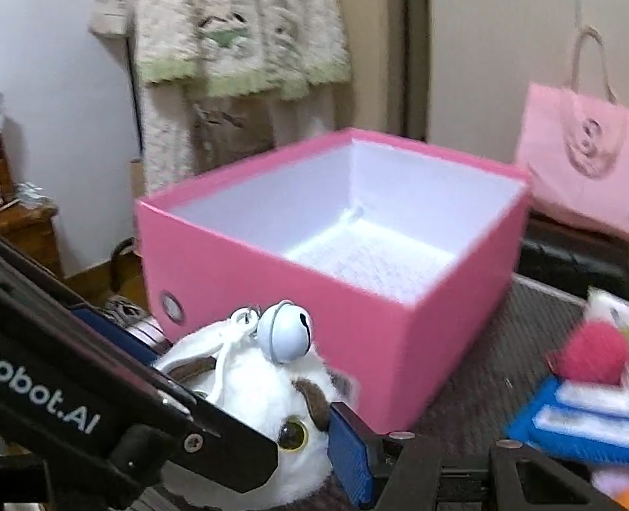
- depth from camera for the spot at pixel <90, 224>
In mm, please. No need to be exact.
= 1575
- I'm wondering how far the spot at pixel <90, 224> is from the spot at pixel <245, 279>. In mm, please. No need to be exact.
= 1503
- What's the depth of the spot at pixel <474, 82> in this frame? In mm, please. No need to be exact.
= 1068
